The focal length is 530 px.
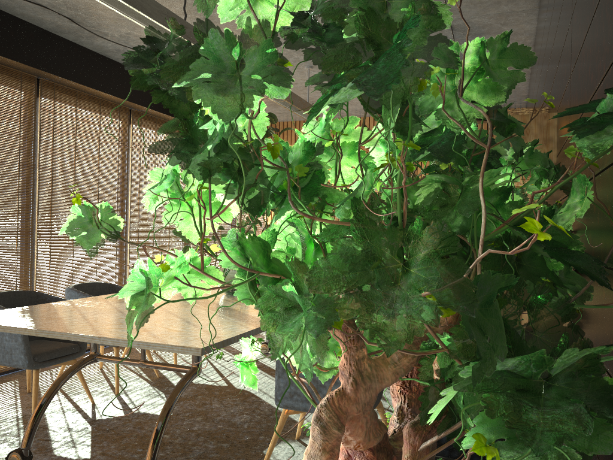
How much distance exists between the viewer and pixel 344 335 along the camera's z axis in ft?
2.18

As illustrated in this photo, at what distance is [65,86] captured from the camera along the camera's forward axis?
5.94 metres

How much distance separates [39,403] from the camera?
131 inches

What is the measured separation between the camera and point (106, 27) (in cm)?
529

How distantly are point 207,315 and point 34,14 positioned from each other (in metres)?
3.55

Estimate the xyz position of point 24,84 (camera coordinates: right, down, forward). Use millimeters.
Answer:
(-2899, -1497, 5453)

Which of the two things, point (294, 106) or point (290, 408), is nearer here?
point (290, 408)

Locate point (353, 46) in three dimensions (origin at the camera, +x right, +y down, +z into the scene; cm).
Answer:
(4, -17, 49)

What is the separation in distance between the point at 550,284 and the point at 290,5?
464 millimetres

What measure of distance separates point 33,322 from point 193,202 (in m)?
2.76

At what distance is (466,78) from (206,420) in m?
4.02

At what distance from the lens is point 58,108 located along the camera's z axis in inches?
231

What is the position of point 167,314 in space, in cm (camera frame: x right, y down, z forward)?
(-92, 56, 353)

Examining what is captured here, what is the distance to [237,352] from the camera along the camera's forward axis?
21.4ft

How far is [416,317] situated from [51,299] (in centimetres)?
490

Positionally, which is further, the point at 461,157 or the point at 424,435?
the point at 461,157

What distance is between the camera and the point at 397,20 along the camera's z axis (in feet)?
1.75

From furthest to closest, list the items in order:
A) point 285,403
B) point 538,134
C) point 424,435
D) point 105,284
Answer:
point 105,284 > point 285,403 > point 538,134 > point 424,435

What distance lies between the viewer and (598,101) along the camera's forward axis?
558 millimetres

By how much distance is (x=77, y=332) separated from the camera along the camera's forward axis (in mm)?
2866

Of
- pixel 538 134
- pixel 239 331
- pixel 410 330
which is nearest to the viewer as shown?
pixel 410 330

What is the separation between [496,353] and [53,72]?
6069 millimetres
